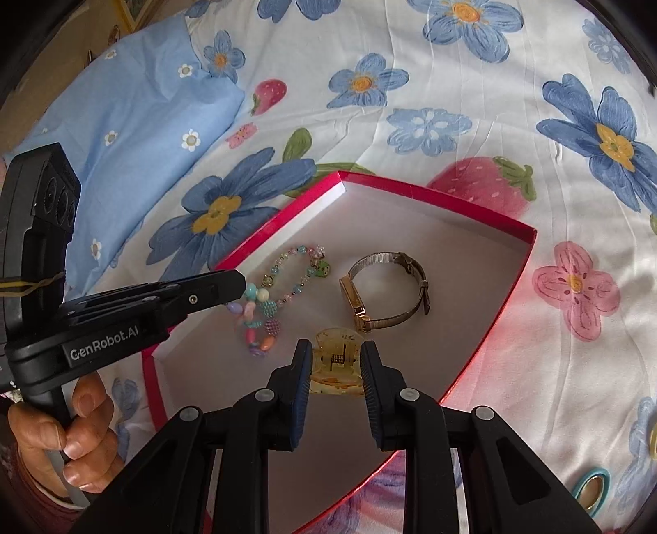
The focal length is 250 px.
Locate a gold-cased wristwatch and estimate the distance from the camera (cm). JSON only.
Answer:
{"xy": [386, 287], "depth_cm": 17.8}

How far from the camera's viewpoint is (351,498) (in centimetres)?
9.7

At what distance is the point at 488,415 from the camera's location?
0.064 meters

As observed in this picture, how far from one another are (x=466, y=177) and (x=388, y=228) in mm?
106

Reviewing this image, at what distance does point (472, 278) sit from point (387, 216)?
98 millimetres

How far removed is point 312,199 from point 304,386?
210 mm

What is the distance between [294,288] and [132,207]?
1.524ft

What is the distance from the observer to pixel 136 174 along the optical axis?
0.384 m

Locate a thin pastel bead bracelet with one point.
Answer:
(294, 272)

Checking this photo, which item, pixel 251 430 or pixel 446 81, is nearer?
pixel 251 430

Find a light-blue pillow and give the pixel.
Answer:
(136, 102)

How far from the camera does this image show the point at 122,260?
1.162ft

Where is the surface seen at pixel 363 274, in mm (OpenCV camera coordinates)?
(23, -6, 191)

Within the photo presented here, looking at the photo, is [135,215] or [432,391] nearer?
[432,391]

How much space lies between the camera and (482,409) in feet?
0.220

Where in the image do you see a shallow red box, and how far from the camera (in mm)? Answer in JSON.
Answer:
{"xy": [485, 214], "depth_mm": 161}

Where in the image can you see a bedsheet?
[472, 82]

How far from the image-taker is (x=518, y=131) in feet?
0.696

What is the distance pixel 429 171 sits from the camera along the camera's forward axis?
0.806 feet

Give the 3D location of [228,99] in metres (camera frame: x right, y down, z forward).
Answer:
(-0.251, -0.438, 0.455)

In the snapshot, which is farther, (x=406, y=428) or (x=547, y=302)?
(x=547, y=302)

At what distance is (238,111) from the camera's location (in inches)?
19.52
